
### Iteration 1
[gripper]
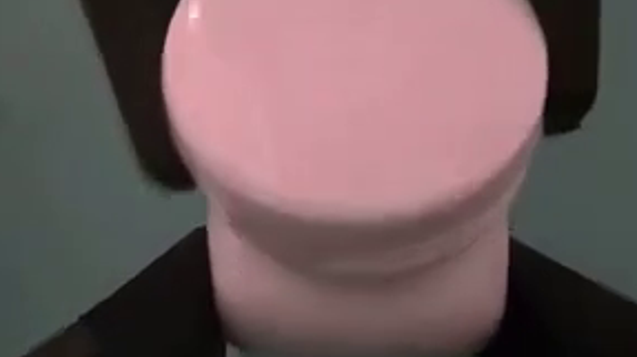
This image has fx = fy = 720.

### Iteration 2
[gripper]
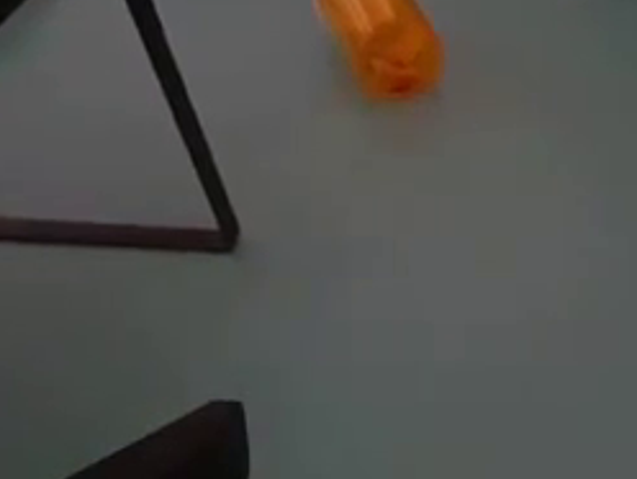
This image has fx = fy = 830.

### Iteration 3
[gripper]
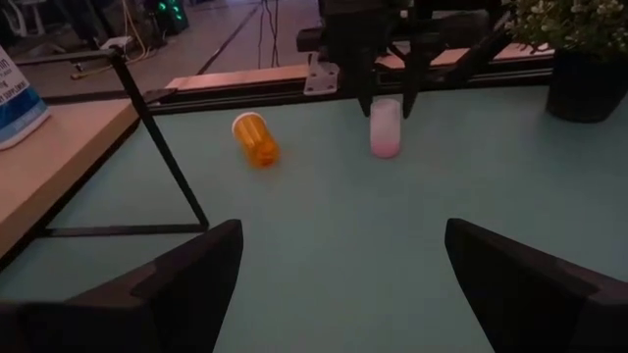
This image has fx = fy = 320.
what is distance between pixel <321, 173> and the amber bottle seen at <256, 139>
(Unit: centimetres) Roughly 8.6 cm.
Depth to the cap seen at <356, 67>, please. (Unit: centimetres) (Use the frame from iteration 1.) Roughly 6.8 cm.
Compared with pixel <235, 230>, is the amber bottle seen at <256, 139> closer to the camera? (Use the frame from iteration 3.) No.
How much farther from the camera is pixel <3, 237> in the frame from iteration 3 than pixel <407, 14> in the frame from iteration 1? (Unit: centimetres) 6.8 cm.
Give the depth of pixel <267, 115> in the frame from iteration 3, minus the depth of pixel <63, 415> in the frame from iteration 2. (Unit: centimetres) 19.9 cm.
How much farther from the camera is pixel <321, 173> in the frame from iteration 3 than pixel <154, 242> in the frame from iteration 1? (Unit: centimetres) 11.8 cm.
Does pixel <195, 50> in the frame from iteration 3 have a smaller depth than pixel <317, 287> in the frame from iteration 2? No.
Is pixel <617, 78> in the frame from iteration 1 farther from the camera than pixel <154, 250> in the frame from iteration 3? No.
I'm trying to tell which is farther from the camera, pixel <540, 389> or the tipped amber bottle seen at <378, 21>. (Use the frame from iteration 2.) The tipped amber bottle seen at <378, 21>.
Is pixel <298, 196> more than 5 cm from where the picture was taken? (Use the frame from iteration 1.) Yes.
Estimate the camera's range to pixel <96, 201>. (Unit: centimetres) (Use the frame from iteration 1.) Roughly 25.6 cm.
